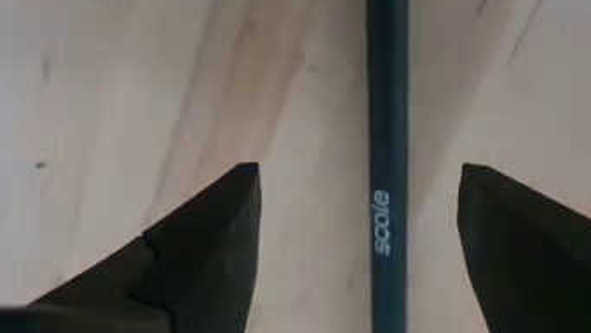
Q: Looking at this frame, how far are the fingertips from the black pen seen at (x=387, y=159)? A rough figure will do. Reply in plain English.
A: Approximately 35 mm.
